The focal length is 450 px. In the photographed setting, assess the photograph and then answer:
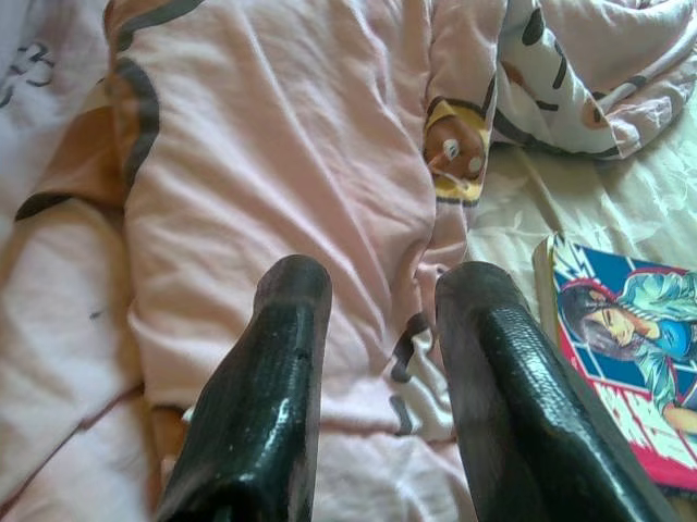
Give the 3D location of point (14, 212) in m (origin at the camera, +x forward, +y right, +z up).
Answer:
(0.224, -0.172, 0.027)

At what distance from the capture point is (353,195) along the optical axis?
0.777 feet

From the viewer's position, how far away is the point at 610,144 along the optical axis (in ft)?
1.173

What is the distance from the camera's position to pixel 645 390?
0.851 ft

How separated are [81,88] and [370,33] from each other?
0.192 metres

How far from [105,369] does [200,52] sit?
158 millimetres

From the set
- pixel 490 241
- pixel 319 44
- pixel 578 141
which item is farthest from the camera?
pixel 578 141

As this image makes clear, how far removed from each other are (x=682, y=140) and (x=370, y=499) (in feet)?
1.497

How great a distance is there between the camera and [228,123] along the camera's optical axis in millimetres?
212

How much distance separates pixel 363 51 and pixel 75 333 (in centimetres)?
21.4

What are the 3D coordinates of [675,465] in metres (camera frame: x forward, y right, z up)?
(0.238, 0.179, -0.111)

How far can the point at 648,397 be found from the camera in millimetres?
258

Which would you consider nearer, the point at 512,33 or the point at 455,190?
the point at 455,190

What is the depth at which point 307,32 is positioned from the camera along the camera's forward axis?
0.251 metres

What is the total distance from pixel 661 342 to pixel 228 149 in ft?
0.953

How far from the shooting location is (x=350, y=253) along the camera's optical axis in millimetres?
223

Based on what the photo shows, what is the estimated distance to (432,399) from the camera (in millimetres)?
230

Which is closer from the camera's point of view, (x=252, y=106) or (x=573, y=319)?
(x=252, y=106)

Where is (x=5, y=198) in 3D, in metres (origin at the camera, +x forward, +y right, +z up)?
(0.229, -0.180, 0.034)

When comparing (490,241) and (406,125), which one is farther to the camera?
(490,241)

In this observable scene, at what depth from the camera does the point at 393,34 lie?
0.899ft

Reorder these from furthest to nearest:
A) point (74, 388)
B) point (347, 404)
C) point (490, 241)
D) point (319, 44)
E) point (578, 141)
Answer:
1. point (578, 141)
2. point (490, 241)
3. point (319, 44)
4. point (347, 404)
5. point (74, 388)

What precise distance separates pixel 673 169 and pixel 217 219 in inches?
16.49
